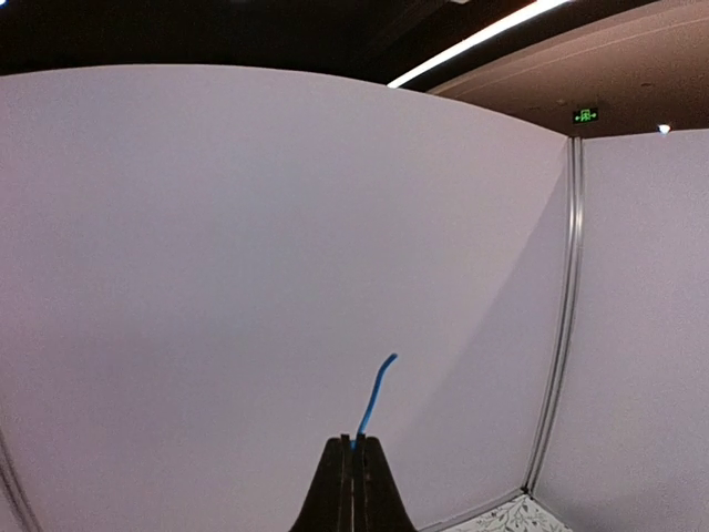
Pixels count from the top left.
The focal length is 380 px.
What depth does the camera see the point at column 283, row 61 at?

2972 millimeters

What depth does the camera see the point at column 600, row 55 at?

1974 millimeters

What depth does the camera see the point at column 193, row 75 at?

474 millimeters

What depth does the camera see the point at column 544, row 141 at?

740 millimeters

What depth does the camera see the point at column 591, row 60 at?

2070 millimeters

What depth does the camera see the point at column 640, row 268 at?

636 millimeters

